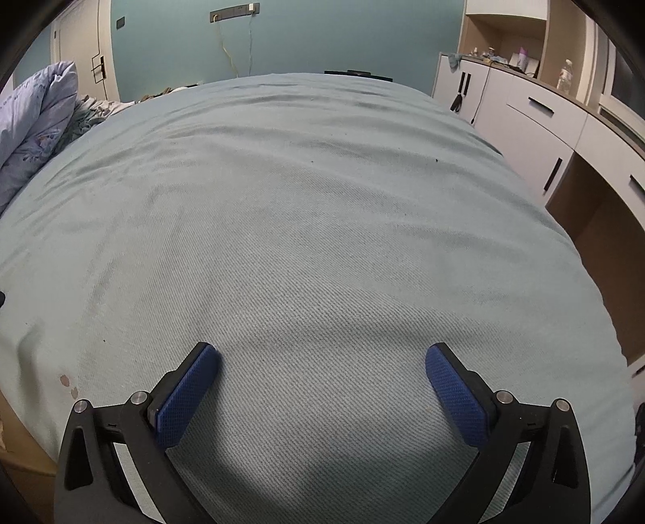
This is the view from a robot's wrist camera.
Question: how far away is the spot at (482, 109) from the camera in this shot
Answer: 86.5 cm

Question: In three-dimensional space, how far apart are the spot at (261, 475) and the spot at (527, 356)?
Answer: 15.4 cm

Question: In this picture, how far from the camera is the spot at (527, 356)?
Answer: 10.7 cm

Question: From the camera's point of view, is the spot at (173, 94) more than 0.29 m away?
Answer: Yep

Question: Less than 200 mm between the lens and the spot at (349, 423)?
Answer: Yep

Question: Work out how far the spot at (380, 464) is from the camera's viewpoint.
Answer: 7.8 cm

